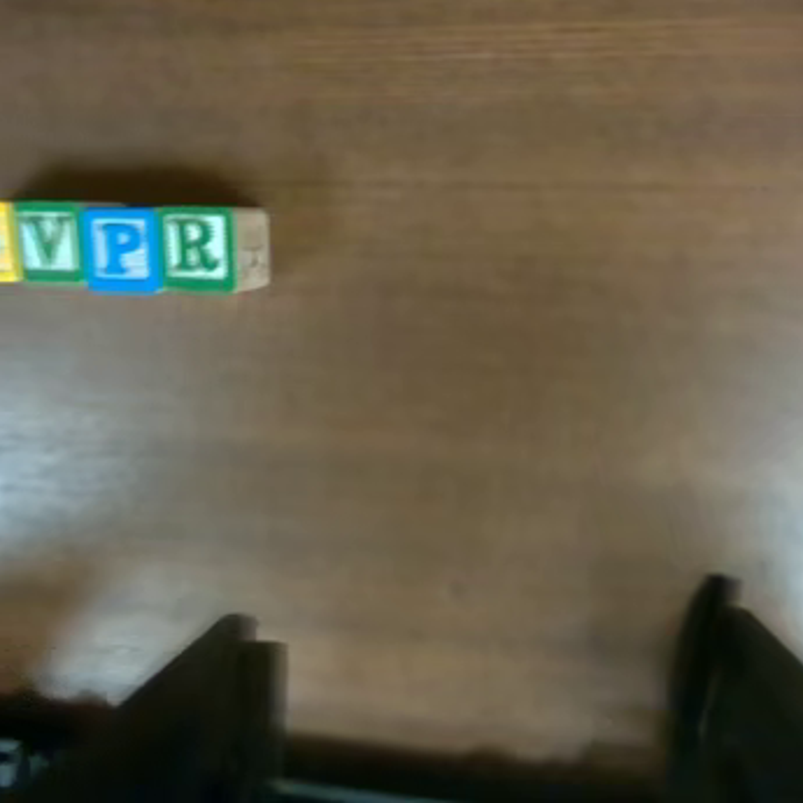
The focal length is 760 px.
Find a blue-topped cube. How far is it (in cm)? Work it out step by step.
Pixel: (119, 231)
Edges: (122, 208), (122, 292)
Size in pixels = 292 - 208 = 84 px
True size ≈ 3.1 cm
Depth = focal length · true size / size in pixels = 760 · 3.1 / 84 = 28.0 cm
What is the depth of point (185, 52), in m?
0.292
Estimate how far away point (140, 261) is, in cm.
28.0
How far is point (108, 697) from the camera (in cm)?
36.7
